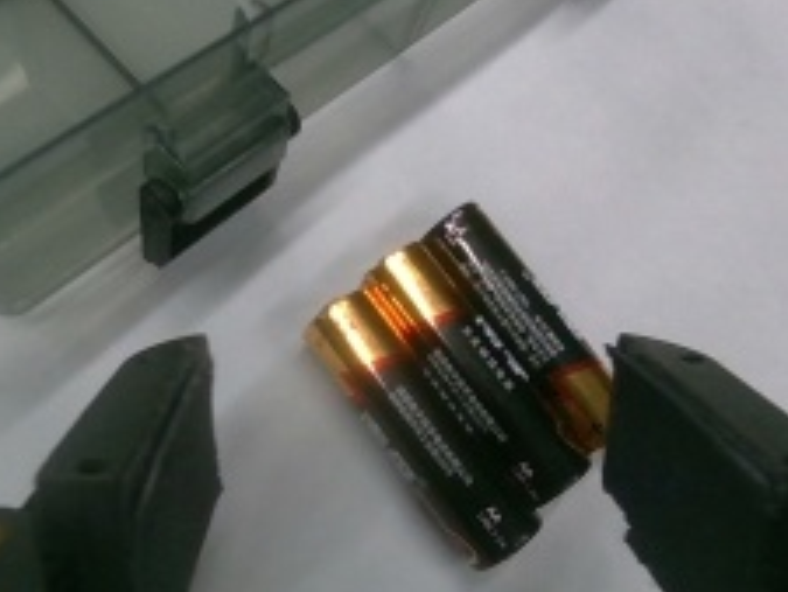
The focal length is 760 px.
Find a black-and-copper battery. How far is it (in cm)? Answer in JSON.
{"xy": [362, 352], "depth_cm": 12.6}
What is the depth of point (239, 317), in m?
0.135
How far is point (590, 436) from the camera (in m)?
0.129
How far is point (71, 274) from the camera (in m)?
0.124
